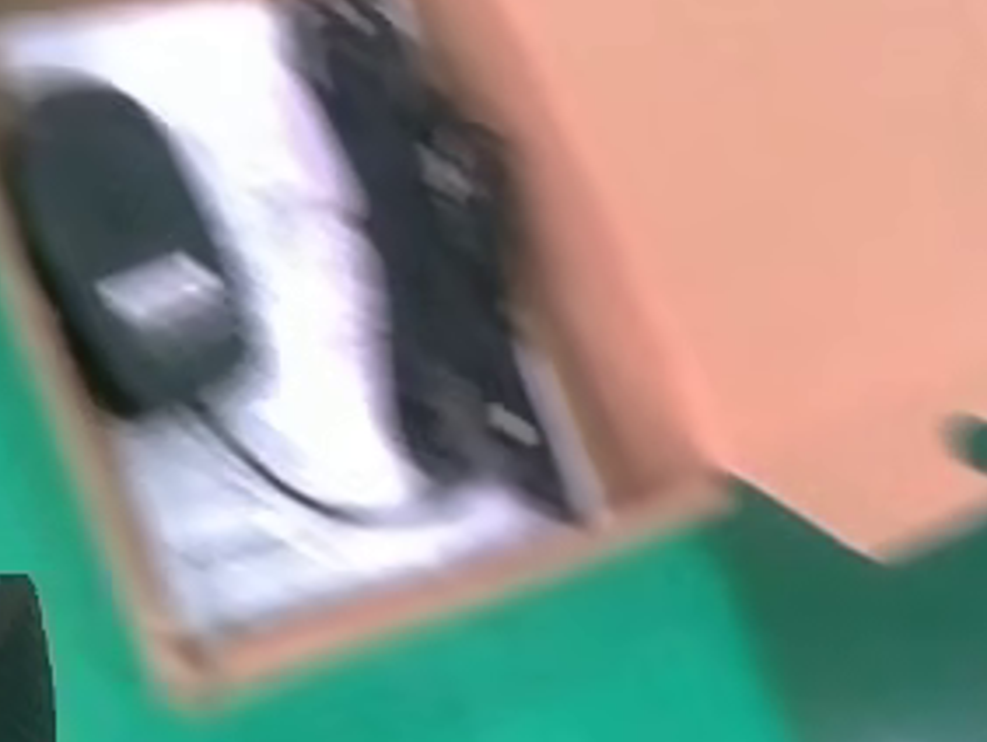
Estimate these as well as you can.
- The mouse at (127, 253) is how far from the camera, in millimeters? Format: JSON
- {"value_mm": 460}
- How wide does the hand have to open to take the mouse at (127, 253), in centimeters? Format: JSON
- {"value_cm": 5}
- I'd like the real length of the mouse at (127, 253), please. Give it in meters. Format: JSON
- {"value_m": 0.11}
